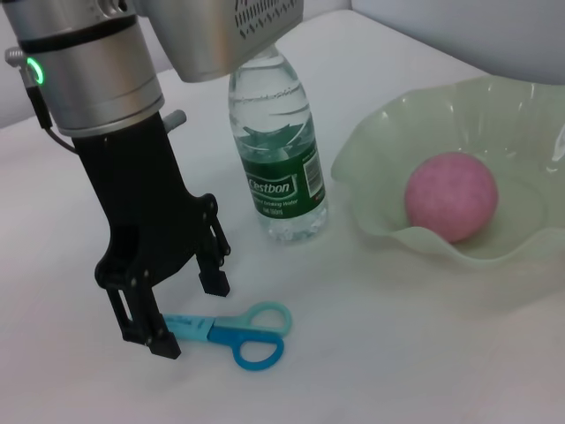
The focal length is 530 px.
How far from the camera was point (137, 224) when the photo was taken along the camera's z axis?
295mm

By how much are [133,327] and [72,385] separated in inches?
3.43

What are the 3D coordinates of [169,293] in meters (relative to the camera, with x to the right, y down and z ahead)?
(-0.093, 0.063, 0.418)

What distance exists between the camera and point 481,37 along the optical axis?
2.009ft

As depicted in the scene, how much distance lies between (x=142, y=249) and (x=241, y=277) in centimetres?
13.1

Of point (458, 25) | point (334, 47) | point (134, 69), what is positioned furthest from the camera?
point (334, 47)

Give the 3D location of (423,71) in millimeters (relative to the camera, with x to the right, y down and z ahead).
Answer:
(158, -166, 629)

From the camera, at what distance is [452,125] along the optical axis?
46.8 centimetres

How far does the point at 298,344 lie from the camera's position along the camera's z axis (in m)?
0.356

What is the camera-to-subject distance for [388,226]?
15.96 inches

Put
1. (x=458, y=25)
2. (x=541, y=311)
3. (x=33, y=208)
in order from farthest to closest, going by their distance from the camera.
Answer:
(x=458, y=25) → (x=33, y=208) → (x=541, y=311)

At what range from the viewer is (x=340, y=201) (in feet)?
1.531

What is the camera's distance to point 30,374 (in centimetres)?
38.1

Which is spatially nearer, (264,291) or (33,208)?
(264,291)

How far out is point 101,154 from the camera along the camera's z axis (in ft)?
0.904

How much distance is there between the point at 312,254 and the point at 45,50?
24.2 centimetres

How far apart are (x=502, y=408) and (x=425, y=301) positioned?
86mm

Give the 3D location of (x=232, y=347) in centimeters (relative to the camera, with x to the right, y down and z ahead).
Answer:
(-3.8, 9.0, 36.1)

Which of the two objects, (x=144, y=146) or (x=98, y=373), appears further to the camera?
(x=98, y=373)

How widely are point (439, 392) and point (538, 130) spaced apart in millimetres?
244

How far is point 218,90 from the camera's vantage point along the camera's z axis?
696 mm

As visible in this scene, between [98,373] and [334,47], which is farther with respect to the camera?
[334,47]

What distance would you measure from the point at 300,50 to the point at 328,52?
4.6cm
